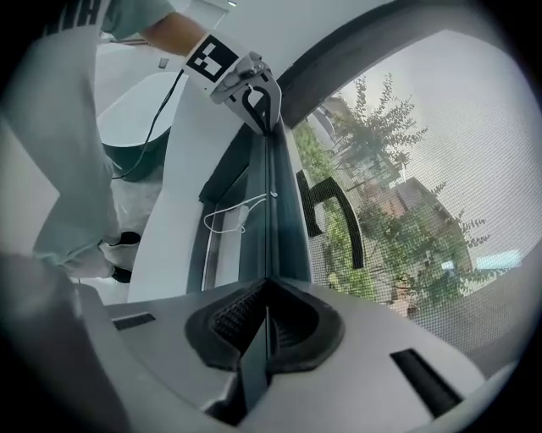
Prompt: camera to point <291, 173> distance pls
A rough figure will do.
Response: around 15 centimetres

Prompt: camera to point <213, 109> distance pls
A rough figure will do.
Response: around 34 centimetres

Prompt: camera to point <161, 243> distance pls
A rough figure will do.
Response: around 54 centimetres

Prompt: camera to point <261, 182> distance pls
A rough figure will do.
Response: around 16 centimetres

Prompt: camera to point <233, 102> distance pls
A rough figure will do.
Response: around 17 centimetres

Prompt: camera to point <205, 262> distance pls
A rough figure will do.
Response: around 63 centimetres

